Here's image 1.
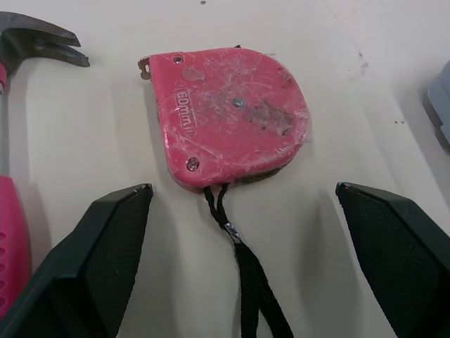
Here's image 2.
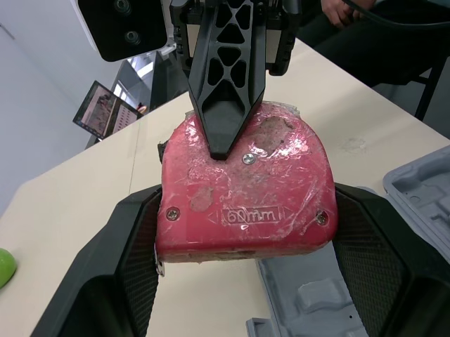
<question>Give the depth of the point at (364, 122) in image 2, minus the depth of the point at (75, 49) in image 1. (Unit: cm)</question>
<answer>19.9 centimeters.</answer>
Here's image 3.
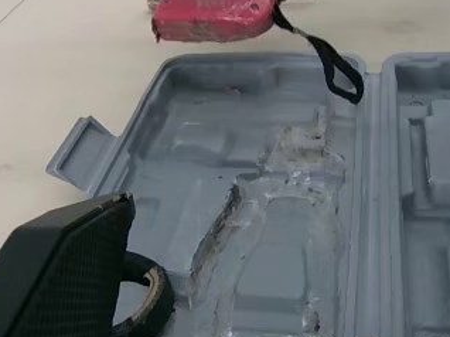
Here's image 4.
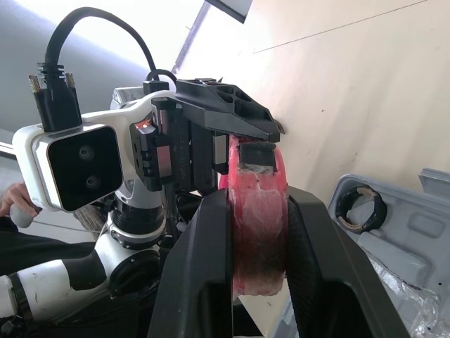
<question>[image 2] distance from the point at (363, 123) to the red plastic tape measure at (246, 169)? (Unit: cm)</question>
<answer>About 29.2 centimeters.</answer>
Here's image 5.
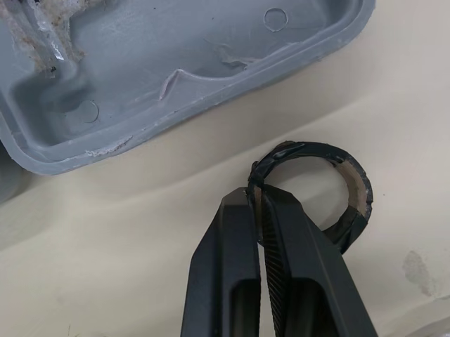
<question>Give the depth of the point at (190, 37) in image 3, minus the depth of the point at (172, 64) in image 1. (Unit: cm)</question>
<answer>16.6 centimeters.</answer>
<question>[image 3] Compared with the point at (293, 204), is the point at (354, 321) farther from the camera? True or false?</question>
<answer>False.</answer>
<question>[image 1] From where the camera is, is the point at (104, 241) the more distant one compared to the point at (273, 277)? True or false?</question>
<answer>False.</answer>
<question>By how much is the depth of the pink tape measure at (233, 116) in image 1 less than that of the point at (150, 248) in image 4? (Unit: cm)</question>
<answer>23.4 centimeters.</answer>
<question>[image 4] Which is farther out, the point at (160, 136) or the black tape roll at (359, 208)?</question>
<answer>The black tape roll at (359, 208).</answer>
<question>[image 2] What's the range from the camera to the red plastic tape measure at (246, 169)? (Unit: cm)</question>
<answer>About 8.7 centimeters.</answer>
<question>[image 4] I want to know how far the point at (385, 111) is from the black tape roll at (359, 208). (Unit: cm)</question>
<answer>About 10.2 centimeters.</answer>
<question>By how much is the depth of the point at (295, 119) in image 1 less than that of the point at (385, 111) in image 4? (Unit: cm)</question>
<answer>17.0 centimeters.</answer>
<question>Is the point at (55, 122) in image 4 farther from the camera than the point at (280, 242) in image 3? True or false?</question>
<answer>False.</answer>
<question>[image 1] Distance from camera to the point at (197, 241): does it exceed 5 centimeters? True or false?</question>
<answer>True.</answer>
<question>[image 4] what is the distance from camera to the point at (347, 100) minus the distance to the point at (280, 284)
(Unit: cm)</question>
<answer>About 24.0 centimeters.</answer>
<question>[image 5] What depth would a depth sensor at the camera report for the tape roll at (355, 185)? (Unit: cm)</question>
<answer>About 9.7 centimeters.</answer>
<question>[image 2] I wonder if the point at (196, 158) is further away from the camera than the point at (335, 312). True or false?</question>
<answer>False.</answer>
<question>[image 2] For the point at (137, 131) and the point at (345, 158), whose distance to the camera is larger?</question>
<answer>The point at (137, 131).</answer>
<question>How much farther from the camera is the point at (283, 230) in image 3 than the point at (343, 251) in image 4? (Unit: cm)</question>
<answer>17.3 centimeters.</answer>
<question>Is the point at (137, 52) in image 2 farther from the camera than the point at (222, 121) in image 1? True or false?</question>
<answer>True.</answer>
